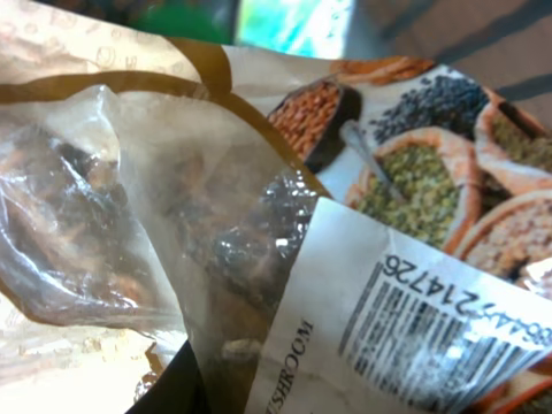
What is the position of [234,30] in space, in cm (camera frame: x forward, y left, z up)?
(26.3, 2.9, 12.4)

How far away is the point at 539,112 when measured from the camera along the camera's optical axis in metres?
0.192

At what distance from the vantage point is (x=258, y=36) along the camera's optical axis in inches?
10.13

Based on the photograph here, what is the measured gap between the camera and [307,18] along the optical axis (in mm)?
254

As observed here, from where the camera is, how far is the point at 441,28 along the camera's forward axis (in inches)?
8.55

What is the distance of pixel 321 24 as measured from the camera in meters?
0.255

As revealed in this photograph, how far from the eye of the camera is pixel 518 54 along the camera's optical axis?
0.597ft

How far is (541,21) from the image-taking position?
0.528 feet

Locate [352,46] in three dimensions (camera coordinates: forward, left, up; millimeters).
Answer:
(282, -58, 122)

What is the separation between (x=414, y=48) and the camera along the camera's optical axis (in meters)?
0.250

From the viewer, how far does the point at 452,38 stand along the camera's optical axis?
0.701ft

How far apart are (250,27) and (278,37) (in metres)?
0.021

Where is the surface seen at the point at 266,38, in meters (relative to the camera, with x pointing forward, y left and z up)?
(0.258, 0.007, 0.116)
